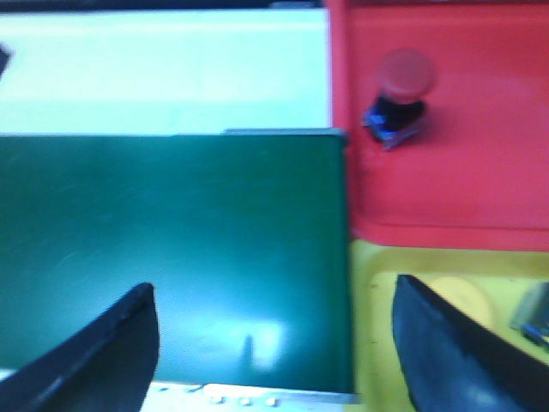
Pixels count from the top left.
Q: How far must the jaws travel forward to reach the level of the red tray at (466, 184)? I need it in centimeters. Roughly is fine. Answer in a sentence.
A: Along the tool axis, the red tray at (466, 184) sits beyond the tool tip by 21 cm.
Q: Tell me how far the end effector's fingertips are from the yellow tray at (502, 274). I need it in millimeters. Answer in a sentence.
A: The separation between the fingertips and the yellow tray at (502, 274) measures 240 mm.
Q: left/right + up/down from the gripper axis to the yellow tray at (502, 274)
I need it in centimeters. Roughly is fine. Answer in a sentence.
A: It's 16 cm to the right and 8 cm down in the gripper's frame.
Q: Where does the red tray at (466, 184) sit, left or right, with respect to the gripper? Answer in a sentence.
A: Relative to the end effector, the red tray at (466, 184) falls on the right.
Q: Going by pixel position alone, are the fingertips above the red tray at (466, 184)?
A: No.
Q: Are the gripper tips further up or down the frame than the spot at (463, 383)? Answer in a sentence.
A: The gripper tips are further up in the frame.
